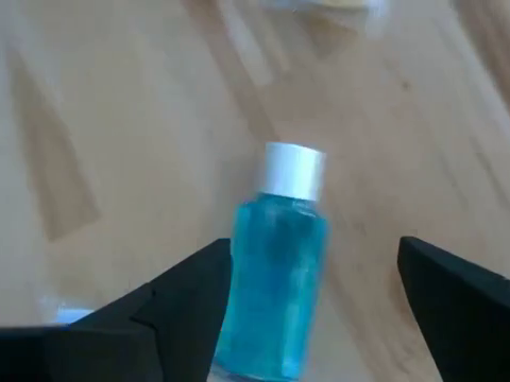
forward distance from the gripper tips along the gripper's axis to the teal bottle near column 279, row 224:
2.5 centimetres.
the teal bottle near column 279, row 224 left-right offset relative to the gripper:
Left by 1.4 centimetres.
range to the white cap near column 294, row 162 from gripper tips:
3.9 centimetres.
